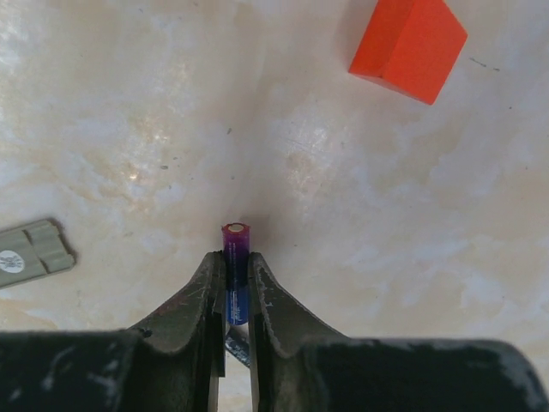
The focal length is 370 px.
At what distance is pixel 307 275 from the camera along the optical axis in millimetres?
164

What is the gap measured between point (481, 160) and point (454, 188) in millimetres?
14

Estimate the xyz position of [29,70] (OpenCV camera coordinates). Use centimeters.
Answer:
(-8.6, -4.8, 12.3)

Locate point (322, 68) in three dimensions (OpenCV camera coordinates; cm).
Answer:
(1.7, -4.9, 13.3)

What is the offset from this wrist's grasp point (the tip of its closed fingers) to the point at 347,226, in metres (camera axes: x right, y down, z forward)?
(0.045, -0.013, 0.008)

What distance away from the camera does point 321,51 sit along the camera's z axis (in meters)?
0.130

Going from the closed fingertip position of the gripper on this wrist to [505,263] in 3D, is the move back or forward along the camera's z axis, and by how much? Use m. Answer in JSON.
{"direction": "forward", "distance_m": 0.021}

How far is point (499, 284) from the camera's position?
174mm

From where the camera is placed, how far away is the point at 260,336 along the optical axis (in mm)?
75

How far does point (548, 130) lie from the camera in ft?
0.487

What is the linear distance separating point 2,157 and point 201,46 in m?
0.087

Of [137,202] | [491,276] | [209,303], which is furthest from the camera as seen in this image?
[491,276]

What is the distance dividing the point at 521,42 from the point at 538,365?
0.156 m

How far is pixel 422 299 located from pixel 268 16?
0.136m

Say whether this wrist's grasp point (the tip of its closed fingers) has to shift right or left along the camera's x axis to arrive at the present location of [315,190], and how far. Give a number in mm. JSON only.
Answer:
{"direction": "right", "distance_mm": 31}

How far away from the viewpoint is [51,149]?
134 mm

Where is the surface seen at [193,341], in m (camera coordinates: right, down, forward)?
(-0.014, 0.024, 0.064)

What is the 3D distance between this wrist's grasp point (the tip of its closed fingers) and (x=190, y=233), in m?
0.022

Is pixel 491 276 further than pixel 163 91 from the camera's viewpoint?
Yes

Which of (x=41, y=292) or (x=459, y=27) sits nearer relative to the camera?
(x=459, y=27)

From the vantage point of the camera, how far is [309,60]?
131 mm

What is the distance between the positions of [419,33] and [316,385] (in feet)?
0.337

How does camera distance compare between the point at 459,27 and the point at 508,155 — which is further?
the point at 508,155

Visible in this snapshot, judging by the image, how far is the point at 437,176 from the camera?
0.151m

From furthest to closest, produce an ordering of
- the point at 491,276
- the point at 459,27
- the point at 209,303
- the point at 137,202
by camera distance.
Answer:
1. the point at 491,276
2. the point at 137,202
3. the point at 459,27
4. the point at 209,303

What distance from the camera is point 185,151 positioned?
5.47 inches

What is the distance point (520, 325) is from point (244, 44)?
17.9 centimetres
